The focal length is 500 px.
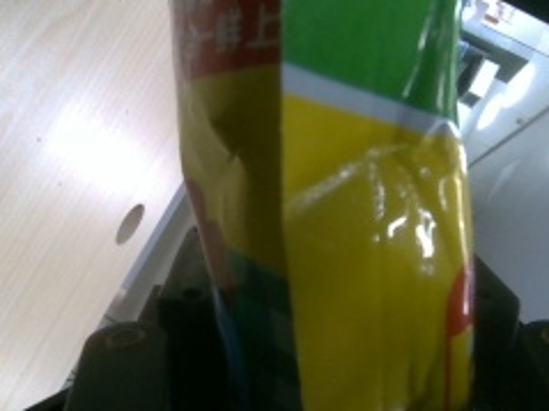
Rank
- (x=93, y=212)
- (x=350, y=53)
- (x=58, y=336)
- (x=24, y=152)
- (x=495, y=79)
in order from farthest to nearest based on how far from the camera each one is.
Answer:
(x=495, y=79)
(x=58, y=336)
(x=93, y=212)
(x=24, y=152)
(x=350, y=53)

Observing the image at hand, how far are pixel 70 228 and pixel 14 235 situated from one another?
0.071m

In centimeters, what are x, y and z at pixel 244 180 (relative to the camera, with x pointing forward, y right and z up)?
(6.2, -0.4, 0.3)

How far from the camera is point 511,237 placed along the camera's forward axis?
3.225 meters

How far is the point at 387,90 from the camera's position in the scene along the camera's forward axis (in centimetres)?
6.1

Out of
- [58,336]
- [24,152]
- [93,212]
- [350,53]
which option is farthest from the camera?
[58,336]

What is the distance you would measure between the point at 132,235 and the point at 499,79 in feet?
12.293

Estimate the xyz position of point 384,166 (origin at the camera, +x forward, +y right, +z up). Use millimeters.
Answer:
(62, 14, 5)

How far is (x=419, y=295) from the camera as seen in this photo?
6.4 cm

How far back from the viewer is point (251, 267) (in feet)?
0.208

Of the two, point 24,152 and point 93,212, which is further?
point 93,212

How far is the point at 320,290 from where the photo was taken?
0.201 feet

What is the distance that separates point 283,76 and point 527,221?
3.523 m

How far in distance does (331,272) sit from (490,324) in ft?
0.101

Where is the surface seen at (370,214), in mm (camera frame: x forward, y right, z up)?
(61, 12, -1)

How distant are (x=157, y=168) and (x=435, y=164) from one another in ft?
1.586

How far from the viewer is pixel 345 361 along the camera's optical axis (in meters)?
0.063

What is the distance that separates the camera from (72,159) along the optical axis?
14.21 inches

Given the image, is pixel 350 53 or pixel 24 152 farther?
pixel 24 152

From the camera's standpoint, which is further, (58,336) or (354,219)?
(58,336)

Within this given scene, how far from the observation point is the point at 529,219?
317.3cm

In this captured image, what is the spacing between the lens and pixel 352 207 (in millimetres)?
61
